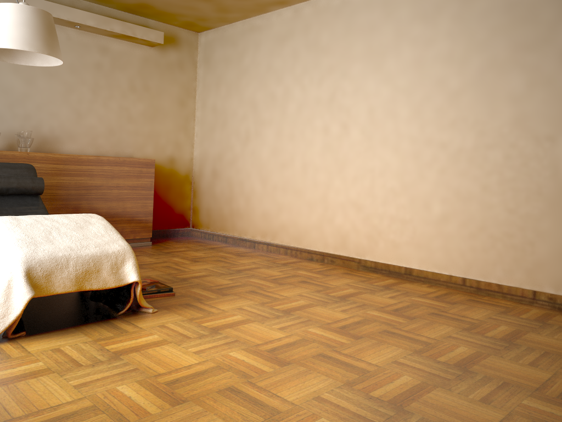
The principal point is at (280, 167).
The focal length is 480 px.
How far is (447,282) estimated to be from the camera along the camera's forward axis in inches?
141

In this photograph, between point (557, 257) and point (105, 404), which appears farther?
point (557, 257)

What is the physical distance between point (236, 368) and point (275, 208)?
9.70 feet

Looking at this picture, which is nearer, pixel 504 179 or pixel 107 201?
pixel 504 179

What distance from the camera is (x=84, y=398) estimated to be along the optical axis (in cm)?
166

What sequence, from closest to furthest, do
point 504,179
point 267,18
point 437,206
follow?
point 504,179
point 437,206
point 267,18

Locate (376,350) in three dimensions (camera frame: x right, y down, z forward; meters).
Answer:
(0.44, 0.84, 2.23)

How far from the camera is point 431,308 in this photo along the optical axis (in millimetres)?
2999

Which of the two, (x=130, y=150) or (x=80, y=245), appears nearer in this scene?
(x=80, y=245)

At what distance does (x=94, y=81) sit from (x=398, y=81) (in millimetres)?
3078

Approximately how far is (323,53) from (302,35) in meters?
0.35

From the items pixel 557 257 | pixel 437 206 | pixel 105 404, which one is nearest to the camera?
pixel 105 404

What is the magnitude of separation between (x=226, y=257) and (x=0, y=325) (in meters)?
2.48

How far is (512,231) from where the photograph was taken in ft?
10.8

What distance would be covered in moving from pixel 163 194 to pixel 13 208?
2327 millimetres

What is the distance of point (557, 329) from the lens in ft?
8.75

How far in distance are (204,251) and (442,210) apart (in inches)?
92.2

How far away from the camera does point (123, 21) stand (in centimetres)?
523

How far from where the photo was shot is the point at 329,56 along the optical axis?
14.7 feet

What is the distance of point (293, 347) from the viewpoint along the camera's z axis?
223cm

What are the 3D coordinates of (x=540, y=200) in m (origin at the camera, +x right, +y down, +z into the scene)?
(1.70, 0.22, 3.17)

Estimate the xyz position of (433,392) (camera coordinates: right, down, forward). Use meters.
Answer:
(0.57, 0.84, 1.82)

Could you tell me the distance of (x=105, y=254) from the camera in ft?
8.20
